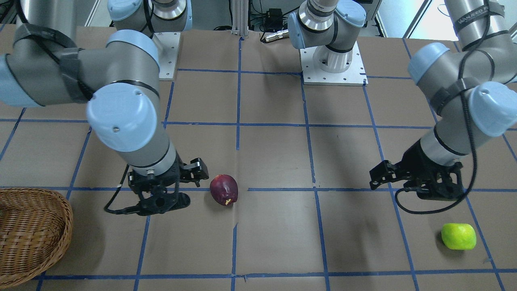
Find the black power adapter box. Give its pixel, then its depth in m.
(274, 18), 2.242 m
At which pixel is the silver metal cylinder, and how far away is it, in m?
(278, 34), 1.173 m
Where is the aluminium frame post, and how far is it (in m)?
(240, 22), 1.145 m
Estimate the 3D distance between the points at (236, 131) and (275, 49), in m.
0.423
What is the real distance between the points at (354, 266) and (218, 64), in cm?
84.3
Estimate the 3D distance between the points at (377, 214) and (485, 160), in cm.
45.1
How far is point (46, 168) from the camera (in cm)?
86.2
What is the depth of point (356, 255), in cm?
77.2
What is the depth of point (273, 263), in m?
0.755
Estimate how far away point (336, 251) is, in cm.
77.4
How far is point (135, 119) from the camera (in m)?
0.336
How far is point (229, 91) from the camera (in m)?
1.038
